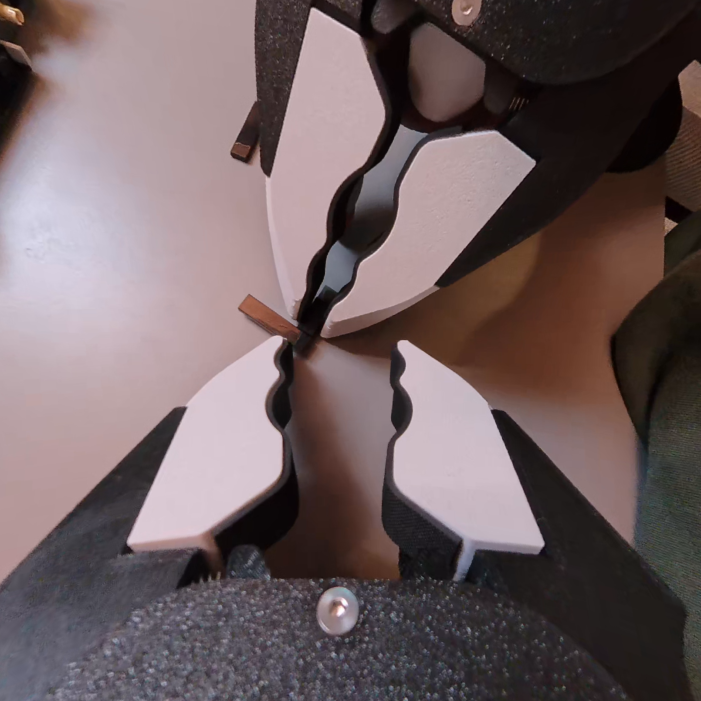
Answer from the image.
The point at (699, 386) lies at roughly 5.7 inches from the camera.
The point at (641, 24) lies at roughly 2.8 inches from the camera.
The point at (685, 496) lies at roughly 5.5 inches from the camera.
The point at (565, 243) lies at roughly 7.7 inches from the camera.
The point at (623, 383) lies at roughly 7.0 inches from the camera.
